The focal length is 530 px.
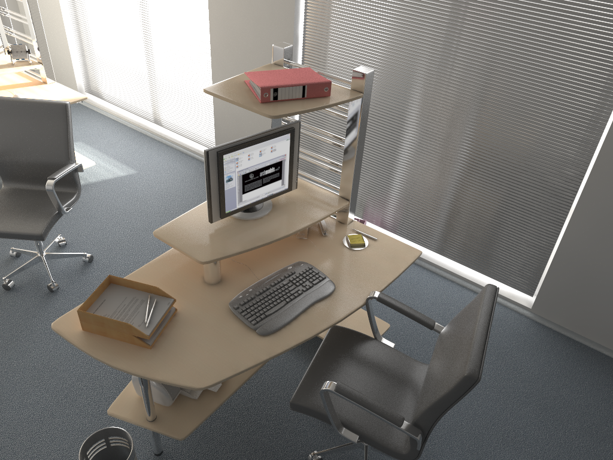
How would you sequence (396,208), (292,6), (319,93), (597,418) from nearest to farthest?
(319,93), (597,418), (292,6), (396,208)

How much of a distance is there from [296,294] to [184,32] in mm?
2832

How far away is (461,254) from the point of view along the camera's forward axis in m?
3.61

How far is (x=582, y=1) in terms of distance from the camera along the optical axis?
8.29 ft

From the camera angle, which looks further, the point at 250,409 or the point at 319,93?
the point at 250,409

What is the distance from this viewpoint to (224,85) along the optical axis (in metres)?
2.38

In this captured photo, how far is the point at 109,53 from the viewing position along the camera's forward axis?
197 inches

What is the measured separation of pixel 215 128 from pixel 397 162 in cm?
169

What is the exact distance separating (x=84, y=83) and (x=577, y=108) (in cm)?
473

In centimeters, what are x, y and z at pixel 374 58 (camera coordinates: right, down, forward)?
(43, -108, 334)

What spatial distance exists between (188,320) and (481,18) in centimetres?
217

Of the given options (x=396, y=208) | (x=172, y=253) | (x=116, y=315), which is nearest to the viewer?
(x=116, y=315)

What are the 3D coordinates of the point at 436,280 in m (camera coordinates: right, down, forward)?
(0.89, 0.35, 3.64)

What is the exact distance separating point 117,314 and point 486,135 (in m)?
2.26

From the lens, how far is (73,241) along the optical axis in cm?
375

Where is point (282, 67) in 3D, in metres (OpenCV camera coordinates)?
(-0.12, -0.79, 2.60)

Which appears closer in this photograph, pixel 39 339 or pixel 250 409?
pixel 250 409

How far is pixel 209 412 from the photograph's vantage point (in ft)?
7.87

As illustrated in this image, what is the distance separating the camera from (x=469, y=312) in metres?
2.05

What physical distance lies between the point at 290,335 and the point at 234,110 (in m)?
2.52

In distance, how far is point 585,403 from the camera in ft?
9.49

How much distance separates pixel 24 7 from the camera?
3.82m
